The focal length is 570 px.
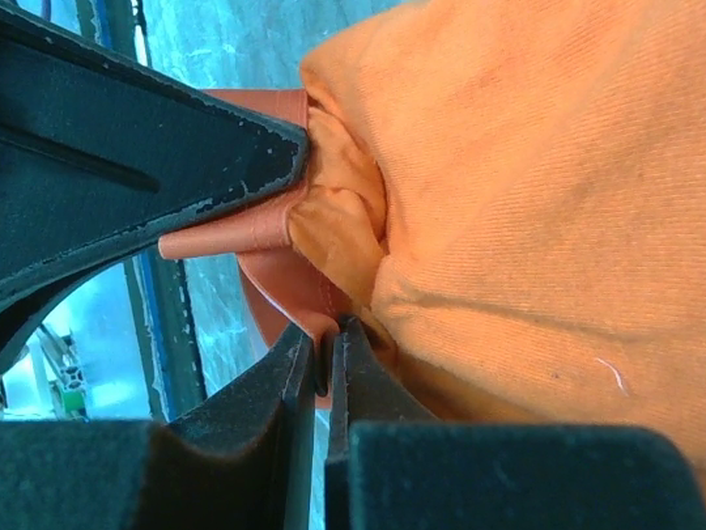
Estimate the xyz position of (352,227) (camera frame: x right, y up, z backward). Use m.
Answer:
(0.000, 0.008, -0.123)

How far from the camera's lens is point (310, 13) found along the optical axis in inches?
6.66

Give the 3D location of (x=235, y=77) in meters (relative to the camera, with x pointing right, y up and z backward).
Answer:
(-0.045, 0.073, -0.218)

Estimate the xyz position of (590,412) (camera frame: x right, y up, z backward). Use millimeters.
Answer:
(36, -23, -87)

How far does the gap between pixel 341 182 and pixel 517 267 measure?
0.162 ft

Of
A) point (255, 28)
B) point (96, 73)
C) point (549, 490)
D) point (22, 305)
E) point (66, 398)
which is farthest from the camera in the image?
point (66, 398)

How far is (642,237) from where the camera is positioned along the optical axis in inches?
2.90

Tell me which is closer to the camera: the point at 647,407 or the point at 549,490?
the point at 549,490

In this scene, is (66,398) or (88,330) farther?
(66,398)

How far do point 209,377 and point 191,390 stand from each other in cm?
3.9

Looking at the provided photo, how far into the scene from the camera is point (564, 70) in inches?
3.12

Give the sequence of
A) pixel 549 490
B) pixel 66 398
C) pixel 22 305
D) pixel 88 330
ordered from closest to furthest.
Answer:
pixel 549 490
pixel 22 305
pixel 88 330
pixel 66 398

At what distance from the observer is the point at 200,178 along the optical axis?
0.413ft

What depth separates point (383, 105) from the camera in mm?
111

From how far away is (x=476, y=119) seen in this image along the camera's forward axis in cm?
9.3

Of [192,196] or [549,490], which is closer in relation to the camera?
[549,490]

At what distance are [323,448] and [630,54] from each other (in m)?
0.061

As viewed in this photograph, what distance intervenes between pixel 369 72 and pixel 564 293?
2.31 inches

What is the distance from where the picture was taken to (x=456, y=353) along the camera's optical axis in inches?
4.06

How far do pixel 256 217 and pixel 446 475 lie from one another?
101mm

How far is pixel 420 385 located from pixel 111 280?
1.308ft

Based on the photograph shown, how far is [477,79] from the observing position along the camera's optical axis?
0.092 metres

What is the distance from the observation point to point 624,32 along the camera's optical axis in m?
0.071
